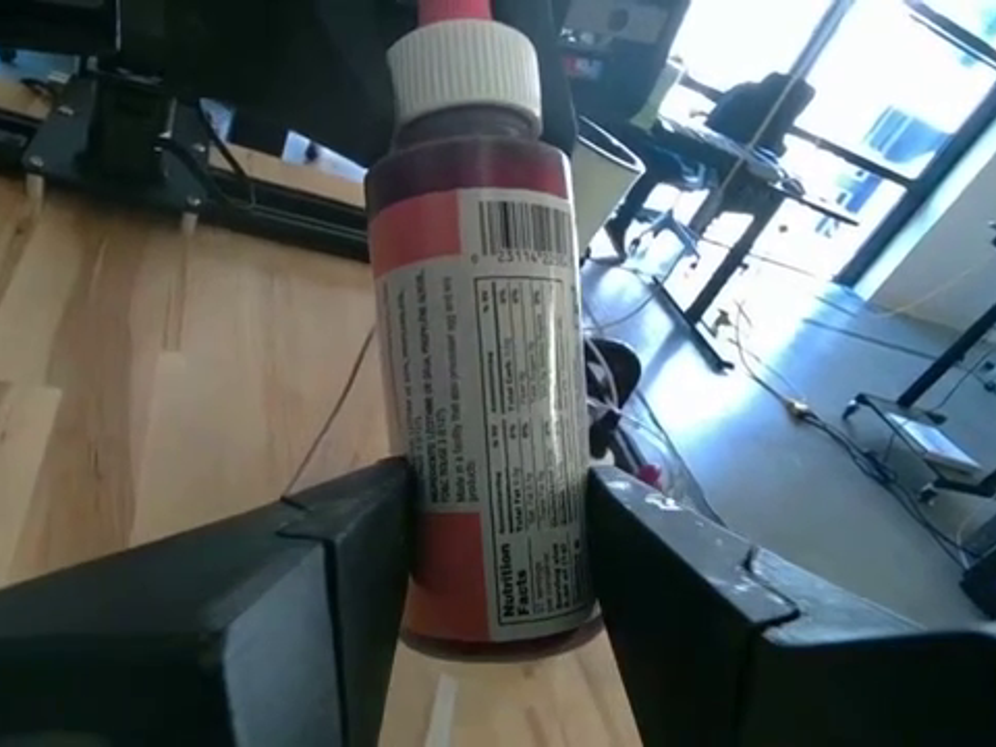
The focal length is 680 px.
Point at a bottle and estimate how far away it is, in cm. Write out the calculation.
Position in the image: (467, 187)
Edges: (381, 336), (578, 320)
Apparent size = √((578 − 381)² + (336 − 320)²) = 198 px
Physical size ≈ 3.0 cm
Distance from the camera = focal length × physical size / apparent size = 680 × 3.0 / 198 = 10.3 cm
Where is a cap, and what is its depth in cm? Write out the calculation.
Position in the image: (463, 63)
Edges: (392, 68), (539, 77)
Apparent size = √((539 − 392)² + (77 − 68)²) = 147 px
Physical size ≈ 2.3 cm
Distance from the camera = focal length × physical size / apparent size = 680 × 2.3 / 147 = 10.6 cm
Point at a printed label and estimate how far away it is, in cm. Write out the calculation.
Position in the image: (478, 303)
Edges: (469, 189), (506, 638)
Apparent size = √((506 − 469)² + (638 − 189)²) = 451 px
Physical size ≈ 6.4 cm
Distance from the camera = focal length × physical size / apparent size = 680 × 6.4 / 451 = 9.6 cm
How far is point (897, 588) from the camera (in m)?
2.154
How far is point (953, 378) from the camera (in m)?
3.409
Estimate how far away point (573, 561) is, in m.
0.099
